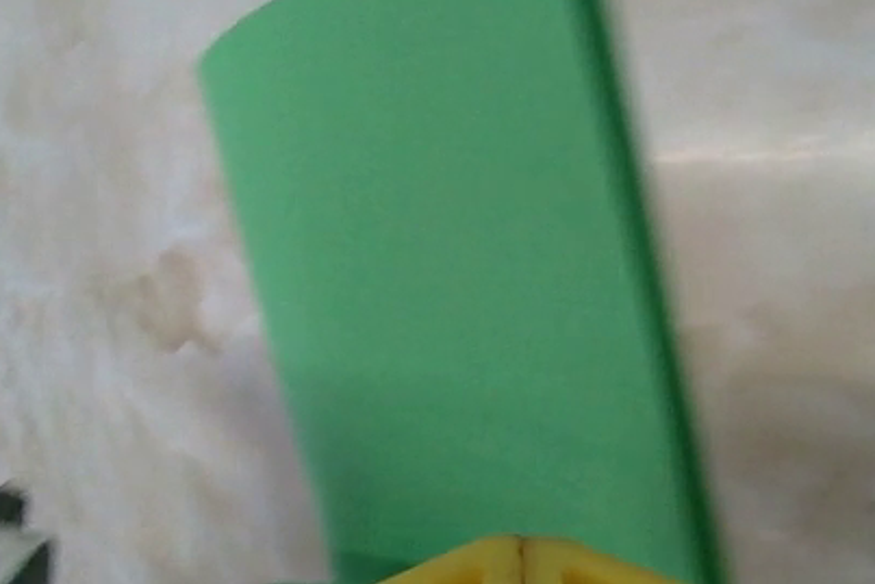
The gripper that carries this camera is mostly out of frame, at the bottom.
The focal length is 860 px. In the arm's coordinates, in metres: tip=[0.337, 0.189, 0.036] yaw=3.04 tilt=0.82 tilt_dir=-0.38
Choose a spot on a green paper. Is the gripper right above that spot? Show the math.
Green paper: at (420, 120)
Where the gripper would land: (668, 492)
Error right in the image ~ -0.047 m
Error up in the image ~ 0.045 m
Image right, in the arm's axes = (cos(yaw), sin(yaw)) = (cos(3.04), sin(3.04)) = (-0.995, 0.101)
Image up, in the arm's axes = (-sin(yaw), cos(yaw)) = (-0.101, -0.995)
Move = error right * image right + error up * image up = -0.047 * (-0.995, 0.101) + 0.045 * (-0.101, -0.995) = (0.042, -0.050) m
New position = tip + move = (0.337, 0.189) + (0.042, -0.050) = (0.379, 0.139) m
Distance to move = sqrt(0.042**2 + (-0.050)**2) = 0.065 m
Lined up (within 0.02 m)? 0.065 >= 0.02, so no
